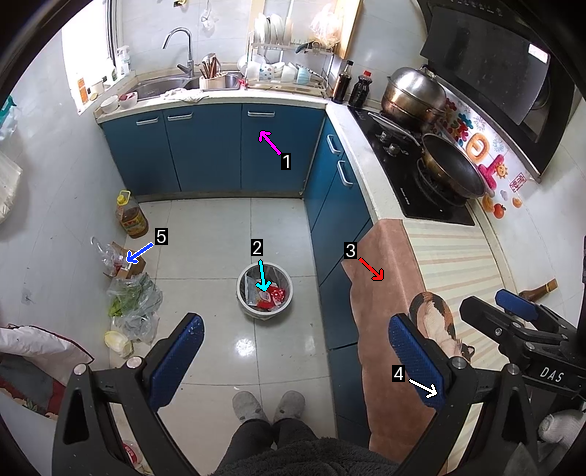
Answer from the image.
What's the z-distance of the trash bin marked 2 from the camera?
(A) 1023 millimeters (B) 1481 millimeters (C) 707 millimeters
A
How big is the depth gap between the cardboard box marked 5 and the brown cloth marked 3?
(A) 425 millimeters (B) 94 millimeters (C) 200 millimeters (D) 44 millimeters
A
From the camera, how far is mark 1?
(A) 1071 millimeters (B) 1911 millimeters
A
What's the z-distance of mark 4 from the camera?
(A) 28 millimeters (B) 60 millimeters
B
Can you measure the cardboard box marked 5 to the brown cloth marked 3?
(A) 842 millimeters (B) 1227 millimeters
B
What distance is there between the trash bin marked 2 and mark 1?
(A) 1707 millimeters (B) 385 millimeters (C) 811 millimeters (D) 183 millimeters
C
